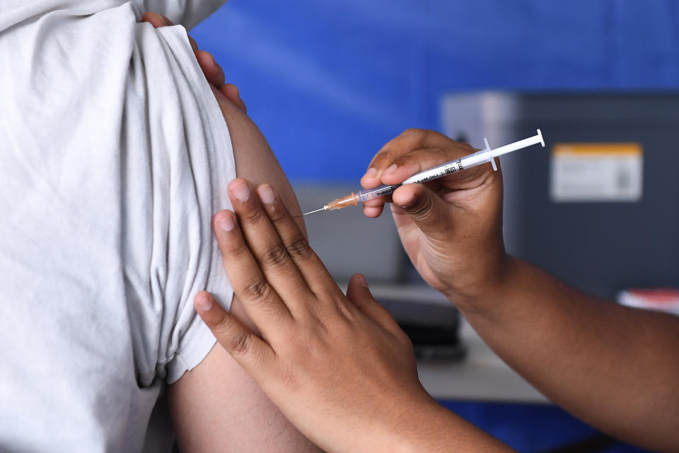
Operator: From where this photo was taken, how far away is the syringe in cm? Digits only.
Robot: 45.0
